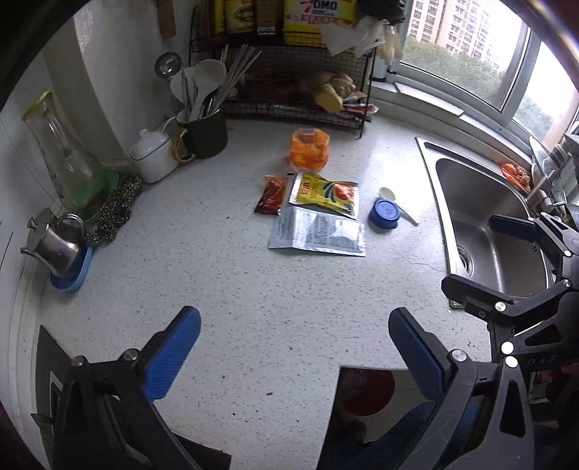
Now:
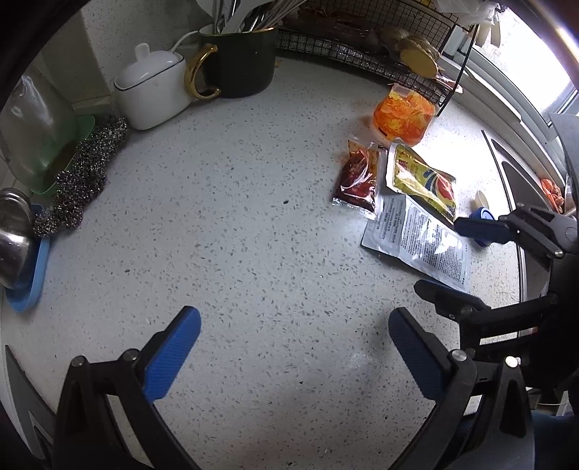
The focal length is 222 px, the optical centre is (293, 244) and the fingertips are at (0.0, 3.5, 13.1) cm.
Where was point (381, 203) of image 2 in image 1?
[282, 213]
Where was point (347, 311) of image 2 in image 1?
[258, 272]
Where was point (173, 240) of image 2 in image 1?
[169, 242]
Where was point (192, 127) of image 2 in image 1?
[180, 180]
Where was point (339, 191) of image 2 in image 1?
[257, 207]
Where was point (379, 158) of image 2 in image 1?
[288, 183]
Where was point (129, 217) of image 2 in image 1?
[146, 232]
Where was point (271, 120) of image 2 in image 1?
[224, 171]
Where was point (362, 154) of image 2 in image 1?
[274, 184]
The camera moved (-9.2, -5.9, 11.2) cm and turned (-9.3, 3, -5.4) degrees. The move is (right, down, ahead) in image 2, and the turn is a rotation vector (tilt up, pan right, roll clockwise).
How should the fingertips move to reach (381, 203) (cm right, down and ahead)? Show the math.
Same point in image 1: (282, 213)
Lens distortion: small
Without the rotation = (282, 213) rotated by (9.3, -3, 5.4) degrees = (275, 173)
Shift in x = 275 - 381 = -106 px
Pixels from centre = 275 - 293 = -18 px
Depth = (focal length · move right - pixels from centre · move ahead) / shift = (222 · (-9.2) - (-18) · 11.2) / (-106) = (-2042.4 - (-201.6)) / (-106) = -1840.8 / (-106) = 17.4 cm
Right of the camera ≈ 7.4 cm
Down from the camera ≈ -3.4 cm
Offset = (right, down, depth) - fingertips = (7.4, -3.4, 17.4) - (0.0, 3.5, 13.1) = (7.4, -6.9, 4.3) cm
Between the fingers? no
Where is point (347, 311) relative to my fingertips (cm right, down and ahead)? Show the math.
Same point in image 1: (258, 272)
Lens distortion: small
Without the rotation = (258, 272) rotated by (9.3, -3, 5.4) degrees = (245, 232)
Shift in x = 245 - 347 = -102 px
Pixels from centre = 245 - 293 = -48 px
Depth = (focal length · move right - pixels from centre · move ahead) / shift = (222 · (-9.2) - (-48) · 11.2) / (-102) = (-2042.4 - (-537.6)) / (-102) = -1504.8 / (-102) = 14.8 cm
Right of the camera ≈ 3.8 cm
Down from the camera ≈ 4.8 cm
Offset = (right, down, depth) - fingertips = (3.8, 4.8, 14.8) - (0.0, 3.5, 13.1) = (3.8, 1.3, 1.7) cm
Between the fingers? maybe
